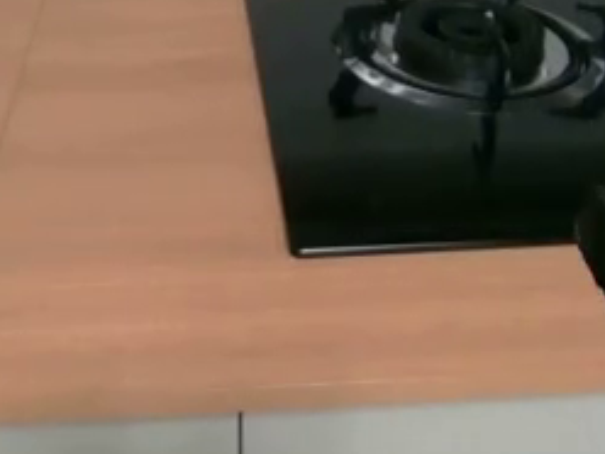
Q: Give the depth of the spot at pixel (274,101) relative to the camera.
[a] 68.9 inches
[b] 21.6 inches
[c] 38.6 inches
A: [b]
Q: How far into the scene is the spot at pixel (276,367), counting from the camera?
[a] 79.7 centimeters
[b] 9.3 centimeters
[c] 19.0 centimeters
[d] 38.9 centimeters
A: [d]
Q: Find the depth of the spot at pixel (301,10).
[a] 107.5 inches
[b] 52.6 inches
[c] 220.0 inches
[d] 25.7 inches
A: [d]
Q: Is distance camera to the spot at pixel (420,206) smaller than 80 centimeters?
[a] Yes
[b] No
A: [a]
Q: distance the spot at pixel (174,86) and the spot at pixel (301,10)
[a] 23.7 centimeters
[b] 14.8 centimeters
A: [b]
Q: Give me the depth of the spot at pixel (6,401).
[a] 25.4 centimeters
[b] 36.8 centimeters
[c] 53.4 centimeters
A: [b]
